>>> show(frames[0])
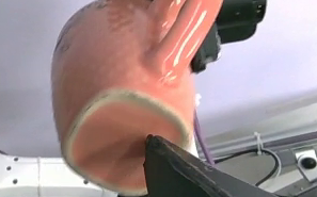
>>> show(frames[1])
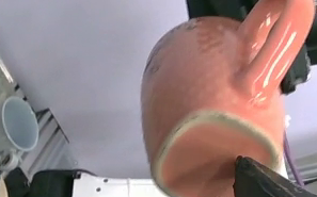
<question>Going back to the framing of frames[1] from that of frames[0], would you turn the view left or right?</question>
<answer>left</answer>
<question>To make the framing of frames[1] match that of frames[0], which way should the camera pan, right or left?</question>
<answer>right</answer>
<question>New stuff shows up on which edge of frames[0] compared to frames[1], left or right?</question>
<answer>right</answer>
